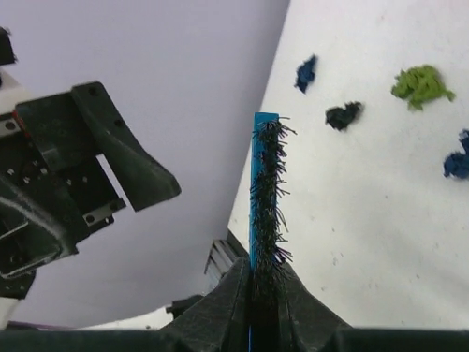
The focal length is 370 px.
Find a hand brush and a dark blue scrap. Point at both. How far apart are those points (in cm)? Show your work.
Hand brush: at (267, 257), depth ≈ 11.7 cm
Dark blue scrap: at (466, 164), depth ≈ 31.6 cm
Gap in the image plane ≈ 18.1 cm
Depth gap = 31.6 − 11.7 = 19.9 cm
Straight-line distance = √(gap in the image plane² + depth gap²) = √(18.1² + 19.9²) = 26.9 cm
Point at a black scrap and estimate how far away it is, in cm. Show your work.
Location: (340, 117)
Opposite edges: (326, 122), (361, 112)
Span in the image = √((361 − 326)² + (122 − 112)²) = 36 px
Real span ≈ 4.9 cm
Depth = focal length × real span / span in the image = 370 × 4.9 / 36 = 50.4 cm
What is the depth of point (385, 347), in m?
0.033
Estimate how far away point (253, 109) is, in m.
0.793
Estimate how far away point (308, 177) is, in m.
0.564
